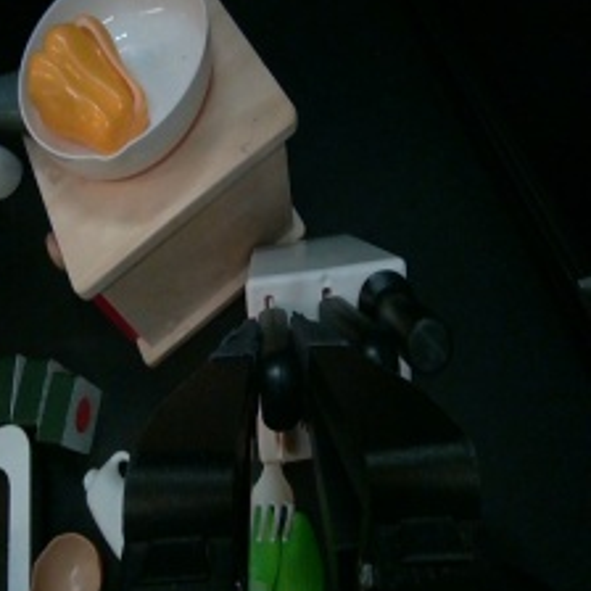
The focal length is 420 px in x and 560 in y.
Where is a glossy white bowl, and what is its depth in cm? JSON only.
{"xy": [164, 43], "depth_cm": 24.0}
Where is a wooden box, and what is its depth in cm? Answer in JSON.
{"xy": [180, 201], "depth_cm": 22.1}
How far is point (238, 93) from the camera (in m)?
0.239
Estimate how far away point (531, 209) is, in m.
0.287
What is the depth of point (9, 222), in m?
0.383
